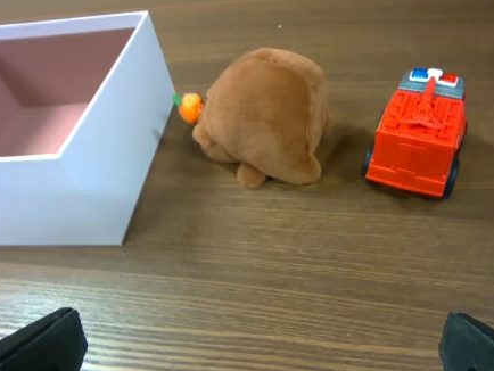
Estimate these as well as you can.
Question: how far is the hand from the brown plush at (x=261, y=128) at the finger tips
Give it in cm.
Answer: Close to 17.9 centimetres.

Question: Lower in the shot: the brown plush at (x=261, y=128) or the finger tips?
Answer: In the shot, the finger tips appear lower than the brown plush at (x=261, y=128).

